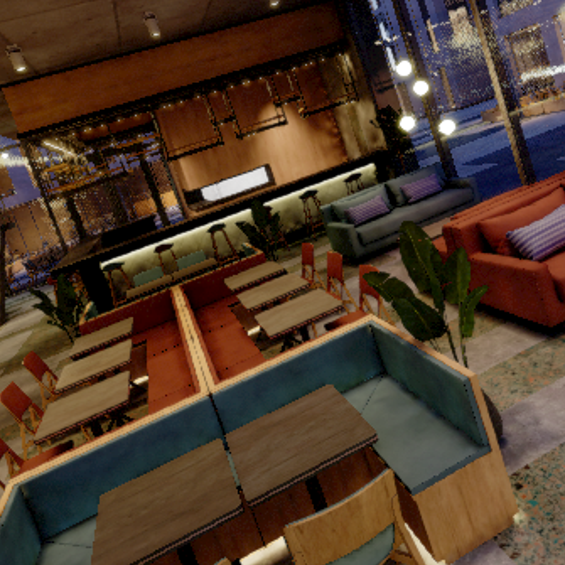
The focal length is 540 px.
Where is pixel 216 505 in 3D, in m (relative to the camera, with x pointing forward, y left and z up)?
(2.56, 0.27, -0.92)

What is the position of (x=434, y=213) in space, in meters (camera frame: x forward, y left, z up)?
(8.20, -2.37, 1.11)

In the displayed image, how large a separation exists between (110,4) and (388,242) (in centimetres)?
520

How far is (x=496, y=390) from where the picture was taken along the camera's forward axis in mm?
3950

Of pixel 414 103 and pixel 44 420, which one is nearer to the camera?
pixel 44 420

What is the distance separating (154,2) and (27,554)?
6901 mm

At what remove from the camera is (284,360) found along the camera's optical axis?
145 inches

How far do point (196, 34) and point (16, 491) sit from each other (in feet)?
29.5

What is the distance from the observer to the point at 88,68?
9.72 metres

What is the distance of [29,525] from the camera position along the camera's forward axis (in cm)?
333

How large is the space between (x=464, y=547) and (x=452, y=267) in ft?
4.87

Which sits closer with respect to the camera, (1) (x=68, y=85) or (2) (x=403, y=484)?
(2) (x=403, y=484)

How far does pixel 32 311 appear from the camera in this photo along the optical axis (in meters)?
14.3

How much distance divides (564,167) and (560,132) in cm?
537

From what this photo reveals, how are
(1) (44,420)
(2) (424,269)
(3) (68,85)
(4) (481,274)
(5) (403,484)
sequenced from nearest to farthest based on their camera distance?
1. (5) (403,484)
2. (2) (424,269)
3. (1) (44,420)
4. (4) (481,274)
5. (3) (68,85)

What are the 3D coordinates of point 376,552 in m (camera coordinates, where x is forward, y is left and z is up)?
(2.43, -0.40, -1.07)

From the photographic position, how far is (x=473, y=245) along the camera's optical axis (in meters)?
4.95

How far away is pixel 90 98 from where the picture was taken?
9837 millimetres

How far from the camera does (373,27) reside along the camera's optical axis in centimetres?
1052

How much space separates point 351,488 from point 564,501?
3.79 ft

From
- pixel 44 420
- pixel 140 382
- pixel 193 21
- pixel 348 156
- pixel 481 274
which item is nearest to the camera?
pixel 44 420

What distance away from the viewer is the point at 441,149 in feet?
30.1
